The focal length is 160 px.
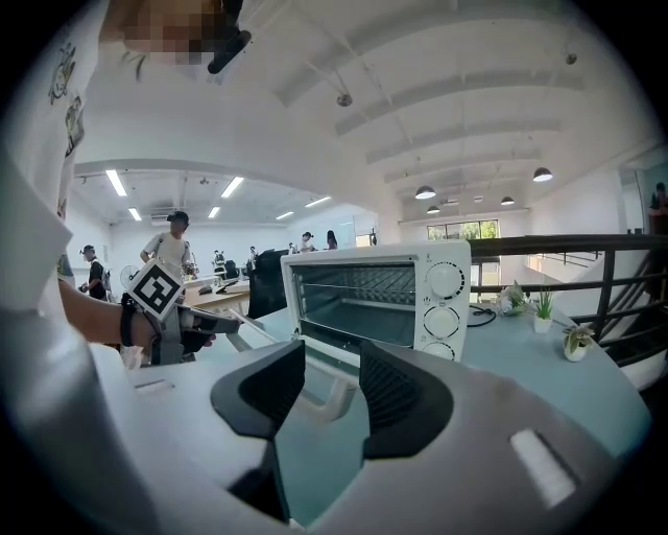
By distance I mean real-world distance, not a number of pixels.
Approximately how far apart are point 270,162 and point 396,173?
3810mm

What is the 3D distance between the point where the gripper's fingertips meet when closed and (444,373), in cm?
7.8

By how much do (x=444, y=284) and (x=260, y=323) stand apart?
0.68 metres

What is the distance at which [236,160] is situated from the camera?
159.4cm

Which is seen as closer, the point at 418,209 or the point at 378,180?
the point at 378,180

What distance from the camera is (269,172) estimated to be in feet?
6.51

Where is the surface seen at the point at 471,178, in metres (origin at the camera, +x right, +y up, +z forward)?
(4.329, 2.690, 3.649)

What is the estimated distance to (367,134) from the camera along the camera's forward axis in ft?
9.49

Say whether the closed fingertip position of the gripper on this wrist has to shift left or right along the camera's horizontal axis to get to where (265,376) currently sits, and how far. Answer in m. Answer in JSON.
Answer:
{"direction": "left", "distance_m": 0.025}

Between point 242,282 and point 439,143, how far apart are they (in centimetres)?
480.9

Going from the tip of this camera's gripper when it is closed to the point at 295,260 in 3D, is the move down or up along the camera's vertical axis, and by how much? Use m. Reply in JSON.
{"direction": "up", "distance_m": 0.060}

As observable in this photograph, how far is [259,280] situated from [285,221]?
15.543 feet

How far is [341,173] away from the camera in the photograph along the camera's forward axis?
3363mm

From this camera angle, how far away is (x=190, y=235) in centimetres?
379.1

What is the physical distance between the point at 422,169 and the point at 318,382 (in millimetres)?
5342

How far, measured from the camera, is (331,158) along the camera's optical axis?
3.03 m

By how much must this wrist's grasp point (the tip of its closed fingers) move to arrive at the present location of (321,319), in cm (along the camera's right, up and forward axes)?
(-2.7, -10.5, 32.5)

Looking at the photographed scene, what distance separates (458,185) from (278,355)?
6.40 meters

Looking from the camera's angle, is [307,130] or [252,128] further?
[307,130]

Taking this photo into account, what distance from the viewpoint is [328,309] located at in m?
0.50

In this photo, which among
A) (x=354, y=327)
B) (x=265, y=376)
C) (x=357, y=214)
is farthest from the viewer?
(x=357, y=214)

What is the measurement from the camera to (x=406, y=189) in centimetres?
483.8

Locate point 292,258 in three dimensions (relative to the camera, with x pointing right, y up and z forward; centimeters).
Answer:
(-10.4, 1.3, 39.1)

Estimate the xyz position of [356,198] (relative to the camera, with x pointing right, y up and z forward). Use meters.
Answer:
(0.583, 1.688, 3.858)

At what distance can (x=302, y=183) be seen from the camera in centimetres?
248.2

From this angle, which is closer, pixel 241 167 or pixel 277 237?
pixel 241 167

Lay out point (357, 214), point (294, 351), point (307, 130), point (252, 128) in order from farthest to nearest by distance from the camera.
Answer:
point (357, 214), point (307, 130), point (252, 128), point (294, 351)
